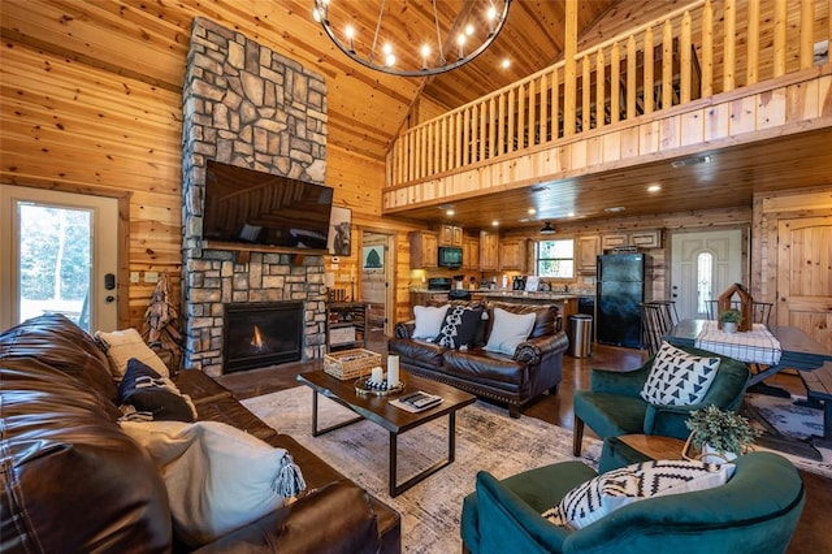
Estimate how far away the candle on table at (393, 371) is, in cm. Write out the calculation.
Edge pixels: (392, 354), (393, 387)
True size ≈ 22.9 cm
Size in pixels = √((393 − 392)² + (387 − 354)²) = 33 px
Focal length ≈ 350 px
Depth = focal length × true size ÷ size in pixels = 350 × 22.9 ÷ 33 = 242.9 cm
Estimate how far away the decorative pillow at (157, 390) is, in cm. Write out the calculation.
Edge pixels: (120, 404), (193, 405)
True size ≈ 30.2 cm
Size in pixels = √((193 − 120)² + (405 − 404)²) = 73 px
Depth = focal length × true size ÷ size in pixels = 350 × 30.2 ÷ 73 = 144.8 cm
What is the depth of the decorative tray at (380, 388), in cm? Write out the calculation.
Edge pixels: (354, 384), (404, 388)
True size ≈ 34.3 cm
Size in pixels = √((404 − 354)² + (388 − 384)²) = 50 px
Depth = focal length × true size ÷ size in pixels = 350 × 34.3 ÷ 50 = 240.1 cm
